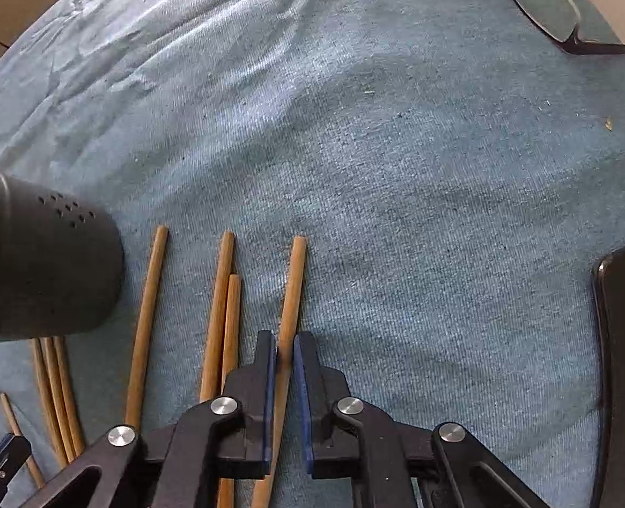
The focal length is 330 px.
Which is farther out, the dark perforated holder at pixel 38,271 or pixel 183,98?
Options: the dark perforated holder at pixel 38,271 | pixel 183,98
pixel 183,98

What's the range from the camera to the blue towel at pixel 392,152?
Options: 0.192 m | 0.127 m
0.127 m

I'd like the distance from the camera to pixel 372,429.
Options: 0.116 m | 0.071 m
0.071 m

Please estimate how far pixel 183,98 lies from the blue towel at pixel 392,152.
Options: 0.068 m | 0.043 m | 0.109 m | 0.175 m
0.109 m

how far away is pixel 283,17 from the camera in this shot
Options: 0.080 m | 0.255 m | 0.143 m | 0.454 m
0.143 m

